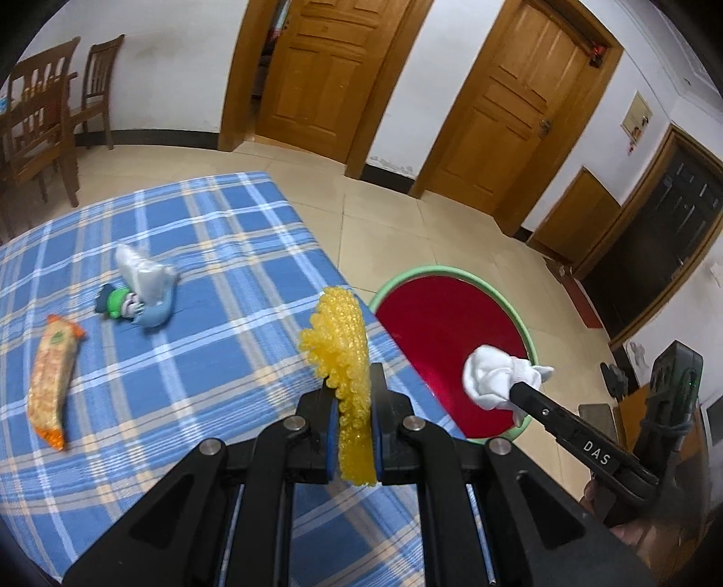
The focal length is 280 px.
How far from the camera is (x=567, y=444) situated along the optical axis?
0.11 m

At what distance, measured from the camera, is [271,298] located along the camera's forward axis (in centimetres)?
23.1

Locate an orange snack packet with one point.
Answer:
[50, 375]

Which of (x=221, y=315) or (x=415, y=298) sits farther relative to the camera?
(x=415, y=298)

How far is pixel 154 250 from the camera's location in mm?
220

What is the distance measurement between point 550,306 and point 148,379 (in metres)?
2.01

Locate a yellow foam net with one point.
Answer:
(344, 357)

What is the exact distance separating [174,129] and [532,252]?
9.688 feet

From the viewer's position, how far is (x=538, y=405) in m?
0.16

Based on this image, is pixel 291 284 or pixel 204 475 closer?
pixel 204 475

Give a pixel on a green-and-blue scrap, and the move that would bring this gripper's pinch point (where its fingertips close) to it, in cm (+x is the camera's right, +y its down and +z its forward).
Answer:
(138, 289), offset (-16.9, -4.2, 3.4)

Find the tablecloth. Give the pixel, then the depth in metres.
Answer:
[204, 361], 0.176 metres

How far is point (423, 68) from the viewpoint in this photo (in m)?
1.13

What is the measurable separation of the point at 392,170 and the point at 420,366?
1506 mm

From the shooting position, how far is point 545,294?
1.63 metres

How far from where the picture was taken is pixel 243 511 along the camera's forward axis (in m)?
0.04

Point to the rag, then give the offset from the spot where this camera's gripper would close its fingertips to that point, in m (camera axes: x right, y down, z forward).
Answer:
(495,375), offset (0.107, 0.025, 0.061)

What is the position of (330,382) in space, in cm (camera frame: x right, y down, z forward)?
(-0.9, 2.9, 9.3)

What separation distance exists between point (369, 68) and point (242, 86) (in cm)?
79.9

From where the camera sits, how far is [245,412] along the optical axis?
165 mm

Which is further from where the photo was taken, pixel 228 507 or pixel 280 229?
pixel 280 229

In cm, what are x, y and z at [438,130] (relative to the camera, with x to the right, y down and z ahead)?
(49.5, -103.9, 143.7)
